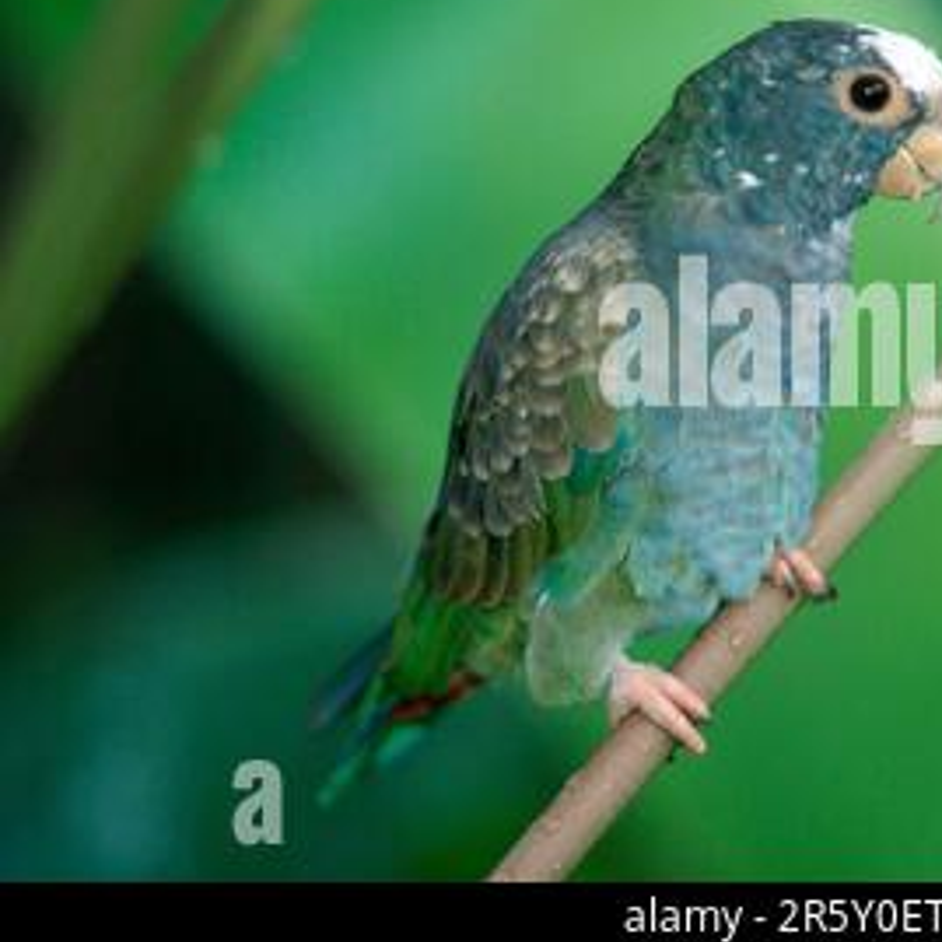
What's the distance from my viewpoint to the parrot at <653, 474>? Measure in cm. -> That's 87.3 cm.
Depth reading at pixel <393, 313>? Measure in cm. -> About 100.0 cm from the camera.
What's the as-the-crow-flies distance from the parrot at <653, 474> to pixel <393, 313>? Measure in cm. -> Roughly 15.4 cm in a straight line.
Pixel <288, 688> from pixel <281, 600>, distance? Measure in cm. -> approx 2.6 cm
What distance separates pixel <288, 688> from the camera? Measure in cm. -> It's roughly 104.7 cm from the lens.
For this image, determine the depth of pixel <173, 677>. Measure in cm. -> Roughly 105.8 cm.
